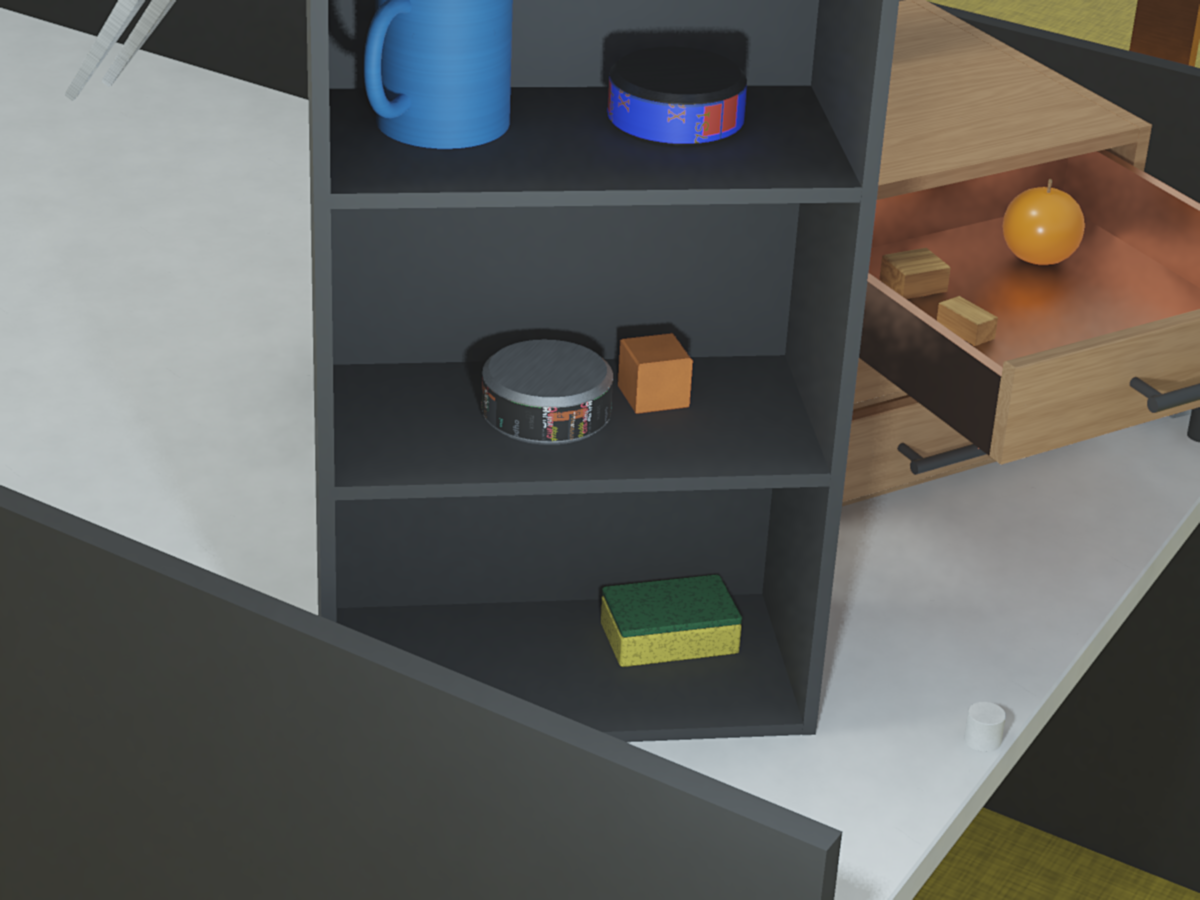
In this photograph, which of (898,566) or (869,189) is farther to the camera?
(898,566)

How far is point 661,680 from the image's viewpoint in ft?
5.546

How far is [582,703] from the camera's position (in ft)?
5.458

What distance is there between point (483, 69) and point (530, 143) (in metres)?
0.057

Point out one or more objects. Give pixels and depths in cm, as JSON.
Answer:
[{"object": "block", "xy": [967, 320], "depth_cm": 174.3}]

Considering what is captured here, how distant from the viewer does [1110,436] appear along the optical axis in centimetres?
202.6

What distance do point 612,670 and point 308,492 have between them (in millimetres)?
331

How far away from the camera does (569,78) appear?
61.31 inches

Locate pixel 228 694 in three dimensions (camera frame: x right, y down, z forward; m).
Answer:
(-0.238, 0.157, 1.559)

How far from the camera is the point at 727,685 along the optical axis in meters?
1.689

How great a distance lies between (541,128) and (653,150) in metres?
0.074

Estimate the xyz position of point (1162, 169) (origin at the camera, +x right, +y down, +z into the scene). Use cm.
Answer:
(51.7, -25.8, 223.9)

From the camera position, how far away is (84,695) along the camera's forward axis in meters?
1.641

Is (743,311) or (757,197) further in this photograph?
(743,311)

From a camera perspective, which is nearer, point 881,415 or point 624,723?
point 624,723

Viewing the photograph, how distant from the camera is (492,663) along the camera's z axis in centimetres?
169.9

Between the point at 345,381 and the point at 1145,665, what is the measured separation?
115.4cm

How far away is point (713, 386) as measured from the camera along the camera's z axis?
5.386ft
